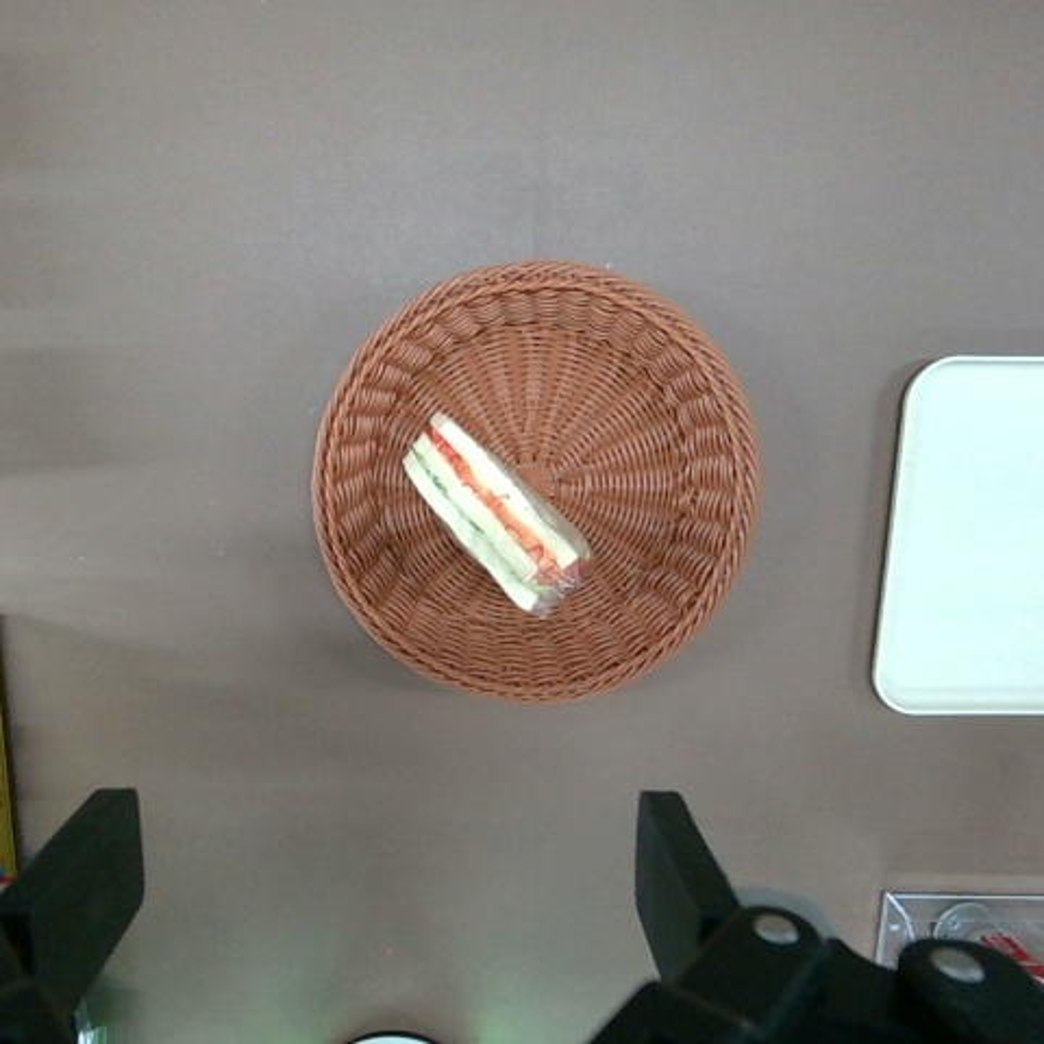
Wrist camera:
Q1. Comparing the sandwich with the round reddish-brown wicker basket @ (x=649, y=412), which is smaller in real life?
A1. the sandwich

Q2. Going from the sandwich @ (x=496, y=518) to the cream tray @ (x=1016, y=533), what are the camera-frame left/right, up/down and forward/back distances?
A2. right: 15.1 inches, down: 0.4 inches, forward: 3.8 inches

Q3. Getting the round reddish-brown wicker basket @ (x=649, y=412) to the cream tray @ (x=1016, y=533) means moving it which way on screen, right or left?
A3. right

